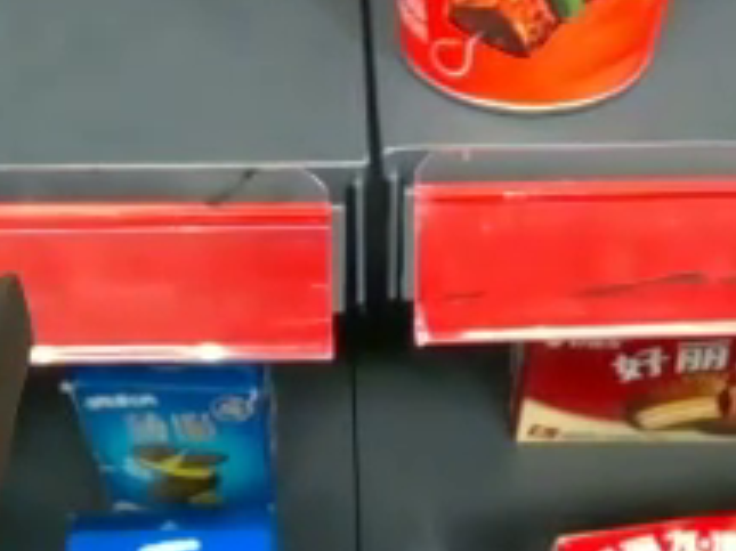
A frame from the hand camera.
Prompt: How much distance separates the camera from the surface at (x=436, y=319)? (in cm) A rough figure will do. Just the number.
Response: 27

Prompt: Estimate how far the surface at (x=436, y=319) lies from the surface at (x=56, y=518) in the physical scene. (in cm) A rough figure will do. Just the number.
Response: 42

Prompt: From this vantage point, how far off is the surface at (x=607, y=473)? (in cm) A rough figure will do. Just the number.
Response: 65

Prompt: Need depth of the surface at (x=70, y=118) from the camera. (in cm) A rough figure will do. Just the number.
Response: 27

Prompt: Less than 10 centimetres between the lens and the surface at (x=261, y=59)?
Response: no

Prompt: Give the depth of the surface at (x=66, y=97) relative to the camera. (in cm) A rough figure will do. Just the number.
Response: 28

